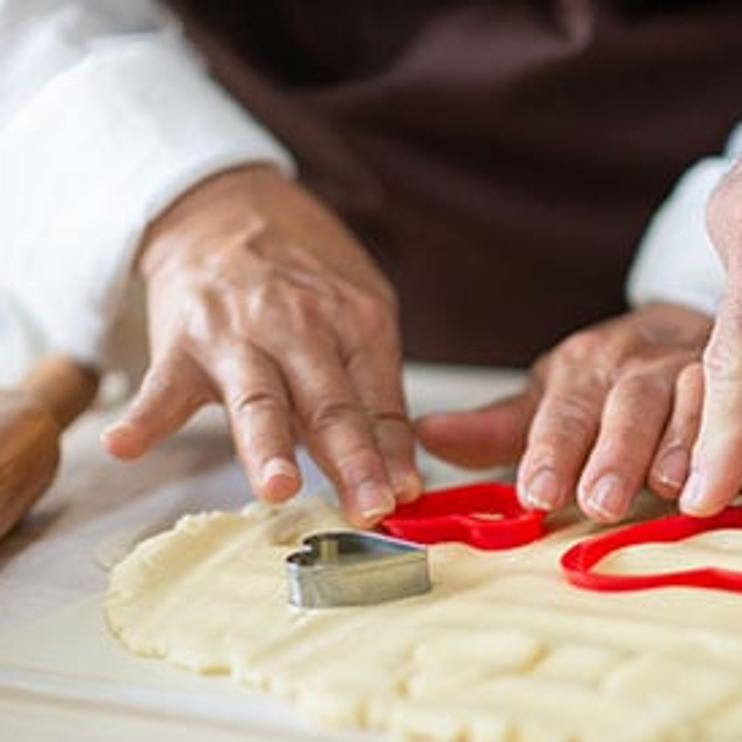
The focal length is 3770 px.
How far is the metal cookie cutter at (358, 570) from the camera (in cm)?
116.5
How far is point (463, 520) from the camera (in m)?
1.262
